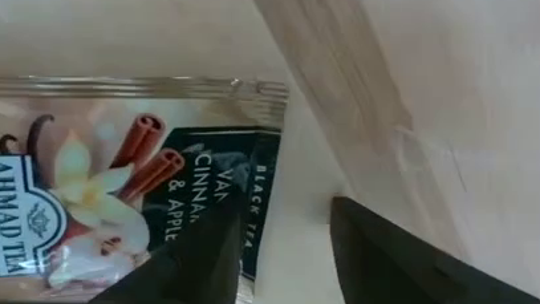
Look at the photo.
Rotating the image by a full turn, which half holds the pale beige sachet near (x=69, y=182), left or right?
left
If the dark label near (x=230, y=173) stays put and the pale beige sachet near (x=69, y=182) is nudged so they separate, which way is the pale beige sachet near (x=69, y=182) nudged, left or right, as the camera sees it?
left
